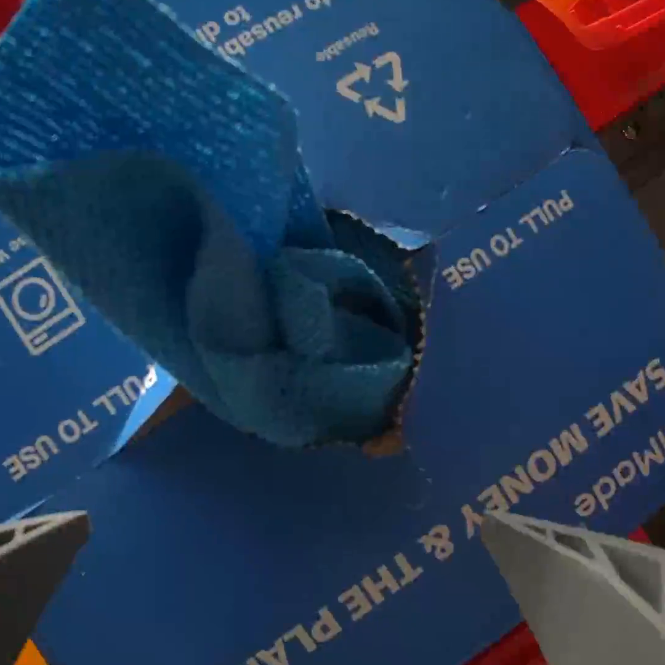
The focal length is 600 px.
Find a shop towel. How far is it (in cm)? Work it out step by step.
Location: (170, 226)
Edges: (110, 322), (295, 113)
Size in pixels = √((295 − 110)² + (322 − 113)²) = 279 px
Physical size ≈ 4.4 cm
Distance = focal length × physical size / size in pixels = 600 × 4.4 / 279 = 9.5 cm
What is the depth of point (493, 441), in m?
0.139
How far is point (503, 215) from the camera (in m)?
0.140
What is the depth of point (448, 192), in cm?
13.9
